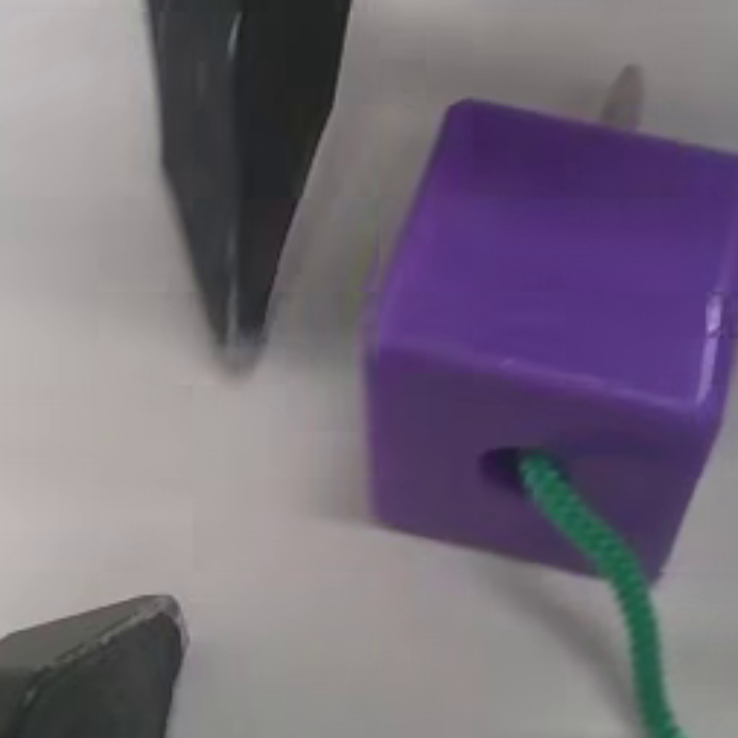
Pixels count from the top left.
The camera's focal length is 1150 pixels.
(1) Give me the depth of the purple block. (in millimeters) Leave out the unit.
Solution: 90
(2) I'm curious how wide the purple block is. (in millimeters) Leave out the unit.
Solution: 28
